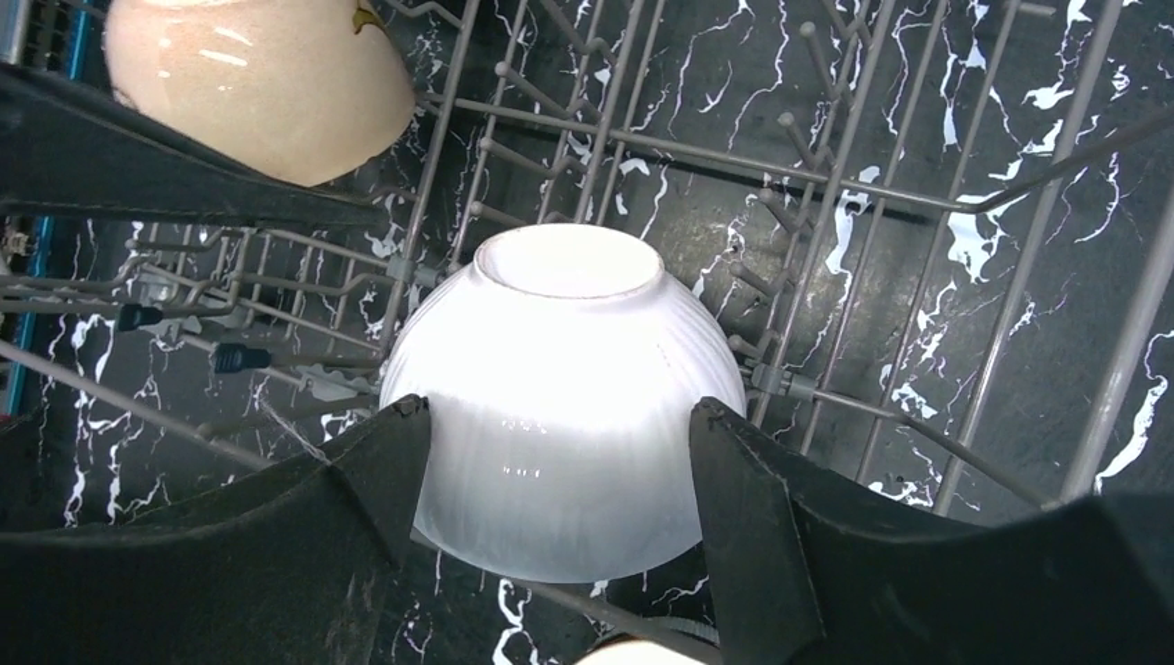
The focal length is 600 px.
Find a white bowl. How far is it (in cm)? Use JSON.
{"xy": [560, 352], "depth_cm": 14.3}
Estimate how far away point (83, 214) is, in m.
0.100
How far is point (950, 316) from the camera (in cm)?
27.4
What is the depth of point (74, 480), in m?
0.430
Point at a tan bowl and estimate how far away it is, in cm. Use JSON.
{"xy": [270, 76], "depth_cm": 21.2}
